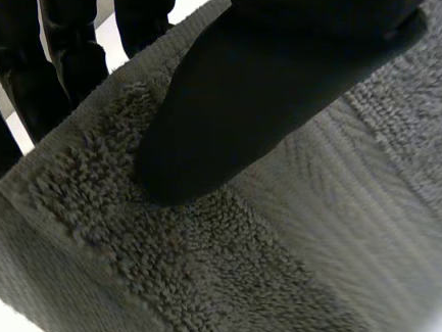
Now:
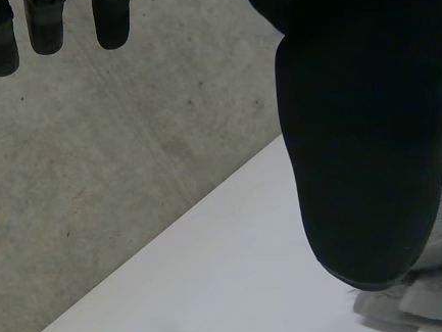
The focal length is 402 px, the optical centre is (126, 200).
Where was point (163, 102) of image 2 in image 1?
out of view
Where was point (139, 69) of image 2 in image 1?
out of view
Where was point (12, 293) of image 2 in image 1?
out of view
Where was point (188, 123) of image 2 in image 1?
out of view
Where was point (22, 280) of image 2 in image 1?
out of view
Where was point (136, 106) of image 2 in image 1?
out of view
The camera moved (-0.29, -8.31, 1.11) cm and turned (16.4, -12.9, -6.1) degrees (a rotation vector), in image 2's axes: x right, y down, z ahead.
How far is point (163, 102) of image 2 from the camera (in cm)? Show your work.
In image 1: out of view, so can't triangulate
Depth by eye ≈ 69.2 cm
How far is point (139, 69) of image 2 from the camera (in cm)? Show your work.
In image 1: out of view, so can't triangulate
Depth by eye ≈ 67.5 cm
